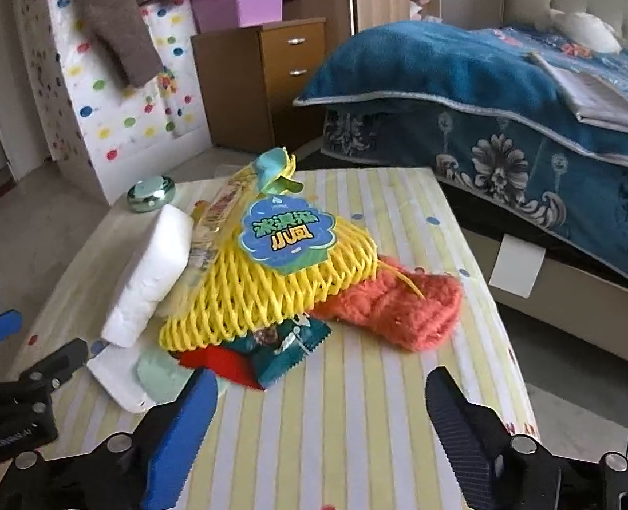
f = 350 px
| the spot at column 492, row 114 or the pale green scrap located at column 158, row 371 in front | the pale green scrap located at column 158, row 371 |
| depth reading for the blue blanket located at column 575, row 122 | 33 cm |
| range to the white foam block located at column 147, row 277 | 21 cm |
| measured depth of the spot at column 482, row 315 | 26 cm |
